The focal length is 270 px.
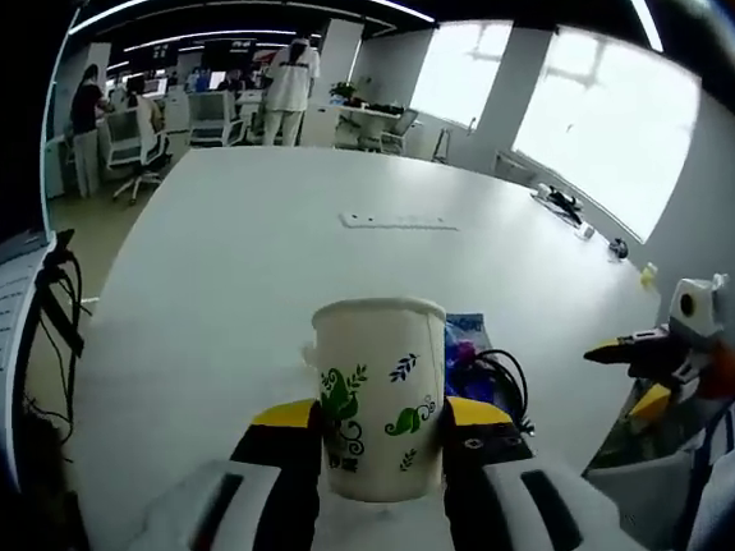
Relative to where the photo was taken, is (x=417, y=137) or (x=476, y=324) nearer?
(x=476, y=324)

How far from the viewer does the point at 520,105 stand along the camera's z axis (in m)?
2.179

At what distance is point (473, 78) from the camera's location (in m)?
2.724

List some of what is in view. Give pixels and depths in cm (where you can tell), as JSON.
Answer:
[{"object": "cable", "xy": [504, 373]}, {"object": "flat white strip", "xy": [394, 221], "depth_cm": 58.0}, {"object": "white table", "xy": [272, 271], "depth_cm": 37.6}, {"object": "white paper cup", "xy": [377, 398], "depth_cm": 8.8}]

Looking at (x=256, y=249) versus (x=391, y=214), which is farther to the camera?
(x=391, y=214)

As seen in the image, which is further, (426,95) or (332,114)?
(426,95)

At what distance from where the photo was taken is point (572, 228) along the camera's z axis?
3.640 feet

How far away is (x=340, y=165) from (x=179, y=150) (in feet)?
10.917

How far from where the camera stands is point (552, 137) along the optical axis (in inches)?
78.90

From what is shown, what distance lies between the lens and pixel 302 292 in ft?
1.175

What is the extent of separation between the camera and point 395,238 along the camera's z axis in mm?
525

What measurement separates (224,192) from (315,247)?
0.298 metres

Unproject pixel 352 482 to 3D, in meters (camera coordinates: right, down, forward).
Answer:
(-0.007, 0.080, 0.082)

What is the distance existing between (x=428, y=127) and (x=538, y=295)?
3.830 meters

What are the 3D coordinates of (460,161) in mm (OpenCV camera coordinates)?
(1171, -1462, 3076)

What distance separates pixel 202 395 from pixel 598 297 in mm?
930

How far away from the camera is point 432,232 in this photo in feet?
1.921

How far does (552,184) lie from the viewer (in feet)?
6.768
